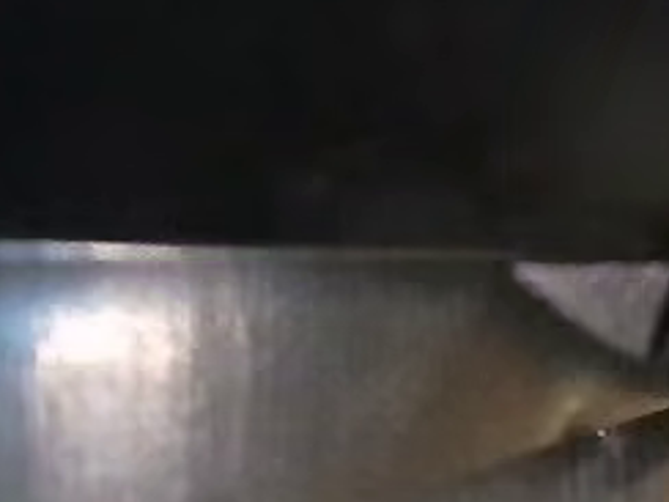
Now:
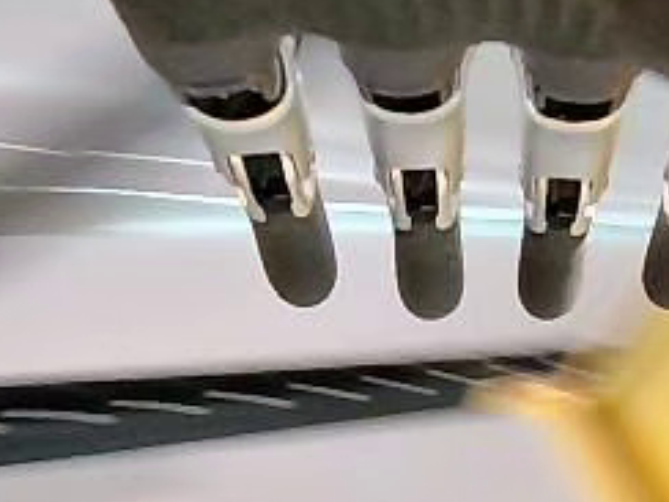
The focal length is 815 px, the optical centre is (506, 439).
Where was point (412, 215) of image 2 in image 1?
moved
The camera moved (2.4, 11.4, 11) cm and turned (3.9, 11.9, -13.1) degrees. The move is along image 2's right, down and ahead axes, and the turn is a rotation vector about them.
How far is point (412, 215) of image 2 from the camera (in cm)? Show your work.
Match in image 1: it moved, so can't triangulate
Estimated depth ≈ 15.8 cm
